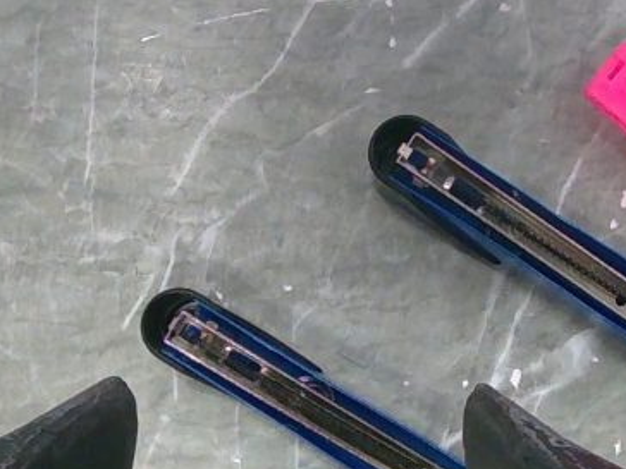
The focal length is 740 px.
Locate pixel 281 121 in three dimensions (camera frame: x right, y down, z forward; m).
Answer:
(-0.012, -0.044, 0.297)

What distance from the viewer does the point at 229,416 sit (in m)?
0.285

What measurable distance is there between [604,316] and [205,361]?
148 mm

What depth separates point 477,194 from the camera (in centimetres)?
26.7

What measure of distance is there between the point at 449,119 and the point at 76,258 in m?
0.156

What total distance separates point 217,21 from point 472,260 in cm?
13.7

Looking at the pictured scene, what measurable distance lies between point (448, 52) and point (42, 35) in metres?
0.160

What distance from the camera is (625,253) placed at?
29.0cm

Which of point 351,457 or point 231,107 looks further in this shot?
point 231,107

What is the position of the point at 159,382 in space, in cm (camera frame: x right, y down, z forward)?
(-6.0, 5.8, 28.7)

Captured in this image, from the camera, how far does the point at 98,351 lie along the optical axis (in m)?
0.289

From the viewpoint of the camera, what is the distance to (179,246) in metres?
0.292

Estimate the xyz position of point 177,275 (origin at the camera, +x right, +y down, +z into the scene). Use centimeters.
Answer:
(-5.3, 1.7, 29.1)

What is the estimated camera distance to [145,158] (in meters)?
0.296

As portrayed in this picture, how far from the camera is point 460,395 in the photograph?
28.5 centimetres

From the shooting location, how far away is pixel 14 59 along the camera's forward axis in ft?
0.987

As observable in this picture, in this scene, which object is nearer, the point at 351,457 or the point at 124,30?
the point at 351,457

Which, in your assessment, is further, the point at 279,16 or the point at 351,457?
the point at 279,16

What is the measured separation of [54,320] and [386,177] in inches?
5.51

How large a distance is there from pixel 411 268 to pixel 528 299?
48 millimetres

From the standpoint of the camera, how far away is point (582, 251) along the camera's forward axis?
0.870 ft
